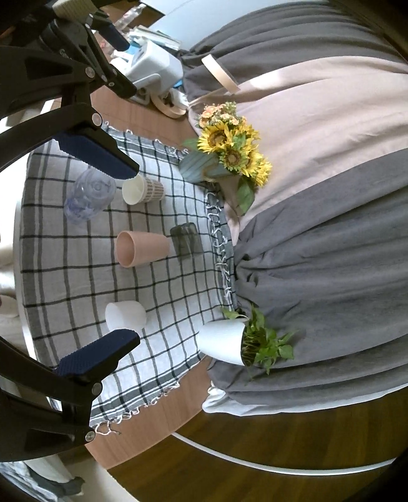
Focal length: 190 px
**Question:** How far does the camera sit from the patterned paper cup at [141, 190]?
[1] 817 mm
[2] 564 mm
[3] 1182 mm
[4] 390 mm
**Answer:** 4

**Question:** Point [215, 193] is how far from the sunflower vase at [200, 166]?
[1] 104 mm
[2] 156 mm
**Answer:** 2

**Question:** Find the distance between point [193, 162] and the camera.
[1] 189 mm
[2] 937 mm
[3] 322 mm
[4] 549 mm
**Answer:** 4

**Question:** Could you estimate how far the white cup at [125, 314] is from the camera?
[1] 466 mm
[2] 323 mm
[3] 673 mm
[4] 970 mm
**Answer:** 2

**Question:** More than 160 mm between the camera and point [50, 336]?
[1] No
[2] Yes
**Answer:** 2

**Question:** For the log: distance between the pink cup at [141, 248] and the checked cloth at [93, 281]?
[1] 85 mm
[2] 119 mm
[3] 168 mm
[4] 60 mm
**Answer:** 2

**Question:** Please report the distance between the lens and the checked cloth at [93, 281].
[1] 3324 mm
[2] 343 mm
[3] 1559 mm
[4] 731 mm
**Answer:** 2

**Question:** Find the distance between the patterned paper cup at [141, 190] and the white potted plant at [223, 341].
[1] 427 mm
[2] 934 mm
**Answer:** 1

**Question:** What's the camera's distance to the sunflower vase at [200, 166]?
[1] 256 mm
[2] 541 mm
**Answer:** 2

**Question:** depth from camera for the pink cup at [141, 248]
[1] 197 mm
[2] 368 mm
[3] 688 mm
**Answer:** 2

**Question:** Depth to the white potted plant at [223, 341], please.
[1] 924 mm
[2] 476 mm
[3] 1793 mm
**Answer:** 2

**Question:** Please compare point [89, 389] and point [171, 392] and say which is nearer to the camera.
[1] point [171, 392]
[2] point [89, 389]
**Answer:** 2

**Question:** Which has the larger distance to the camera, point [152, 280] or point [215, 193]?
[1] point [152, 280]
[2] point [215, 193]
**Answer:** 2

